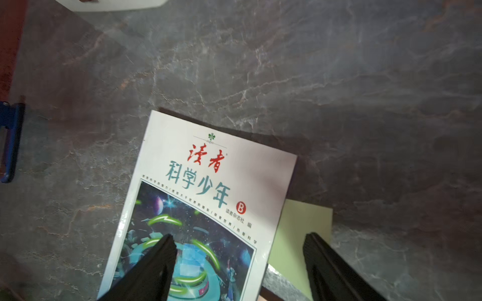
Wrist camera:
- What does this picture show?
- It shows a magazine with Chinese lettering and a pale green note on a dark marbled surface, with two black gripper fingers in the foreground.
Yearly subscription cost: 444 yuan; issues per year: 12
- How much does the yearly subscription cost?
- The yearly subscription costs 444 yuan.
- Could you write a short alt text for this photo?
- A Chinese magazine and a pale green note lie on a dark, marbled surface beneath two black gripper fingers.
- How distant is the magazine seen at 208,195 from the gripper fingertips (cm)? A rough figure will do. Return JSON.
- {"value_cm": 10}
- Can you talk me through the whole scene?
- A magazine with a white top and a colourful blue and green cover picture lies tilted on a dark grey, marbled surface, with a pale yellow-green note beside it. Two dark gripper fingers reach in from the bottom edge. Parts of a white object, a dark blue object and something reddish show near the top left.
